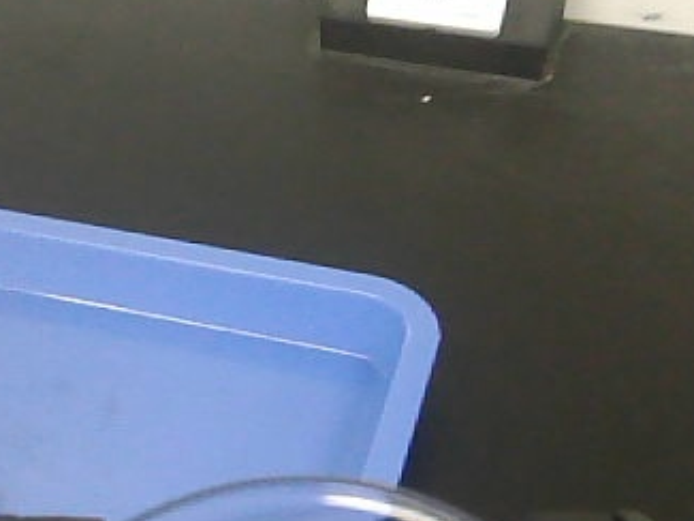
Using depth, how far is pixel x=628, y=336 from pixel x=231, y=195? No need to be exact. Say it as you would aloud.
nine inches

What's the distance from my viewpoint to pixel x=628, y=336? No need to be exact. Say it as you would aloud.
nineteen inches

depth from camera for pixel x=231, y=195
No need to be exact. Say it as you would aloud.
twenty-two inches

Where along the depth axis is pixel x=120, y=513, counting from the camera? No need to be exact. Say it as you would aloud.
fifteen inches

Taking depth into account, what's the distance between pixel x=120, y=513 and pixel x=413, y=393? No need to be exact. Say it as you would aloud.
five inches

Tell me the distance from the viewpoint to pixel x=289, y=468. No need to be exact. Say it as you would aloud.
sixteen inches

